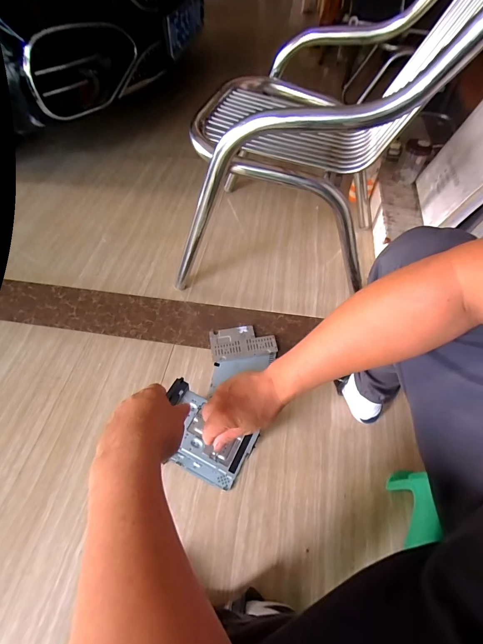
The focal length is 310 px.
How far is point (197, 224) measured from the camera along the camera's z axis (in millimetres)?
740

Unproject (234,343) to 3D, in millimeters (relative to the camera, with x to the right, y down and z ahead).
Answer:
(-19, 59, 865)

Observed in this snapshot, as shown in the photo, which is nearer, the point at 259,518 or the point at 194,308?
the point at 259,518

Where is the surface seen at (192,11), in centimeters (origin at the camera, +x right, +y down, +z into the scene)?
(-23.7, -148.9, 150.0)

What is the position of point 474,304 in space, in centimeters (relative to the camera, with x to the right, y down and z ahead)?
(20.7, -1.5, 27.8)

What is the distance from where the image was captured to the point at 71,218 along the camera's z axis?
4.054 ft

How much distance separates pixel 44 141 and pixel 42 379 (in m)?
1.00

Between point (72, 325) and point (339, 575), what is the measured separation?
0.89 m

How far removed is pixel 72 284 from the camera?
100.8 centimetres

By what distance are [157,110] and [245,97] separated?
0.77 meters

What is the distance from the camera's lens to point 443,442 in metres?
0.38

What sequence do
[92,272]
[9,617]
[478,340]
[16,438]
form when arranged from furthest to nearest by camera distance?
[92,272]
[16,438]
[9,617]
[478,340]

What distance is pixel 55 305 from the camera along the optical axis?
0.96 metres

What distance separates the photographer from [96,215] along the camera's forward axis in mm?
1249

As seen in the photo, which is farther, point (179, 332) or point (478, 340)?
point (179, 332)

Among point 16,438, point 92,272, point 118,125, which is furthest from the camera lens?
point 118,125

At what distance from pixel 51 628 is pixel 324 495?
0.56m

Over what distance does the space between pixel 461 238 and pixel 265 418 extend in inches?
12.52

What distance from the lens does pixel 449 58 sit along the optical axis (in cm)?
41.5

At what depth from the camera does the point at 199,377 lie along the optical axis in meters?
0.82

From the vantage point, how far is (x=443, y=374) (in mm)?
365

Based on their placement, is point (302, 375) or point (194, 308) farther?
point (194, 308)

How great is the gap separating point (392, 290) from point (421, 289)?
0.03 metres
